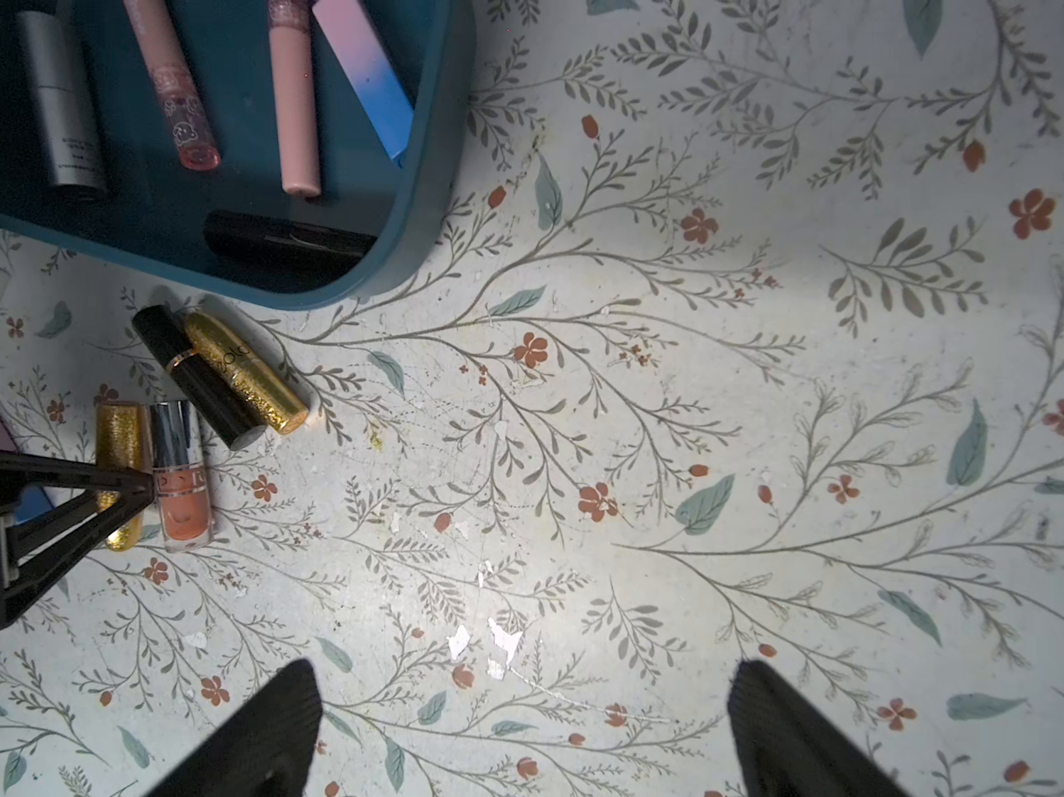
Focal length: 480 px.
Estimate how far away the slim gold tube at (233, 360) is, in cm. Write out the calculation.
Real size ≈ 7.5 cm
Endpoints: (189, 314), (298, 426)
Apparent size = sqrt((298 - 189)^2 + (426 - 314)^2) = 156 px
Distance = focal length * real size / apparent size = 480 * 7.5 / 156 = 23.1 cm
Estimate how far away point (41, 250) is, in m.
0.265
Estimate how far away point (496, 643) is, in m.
0.250
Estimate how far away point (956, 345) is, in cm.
20.2
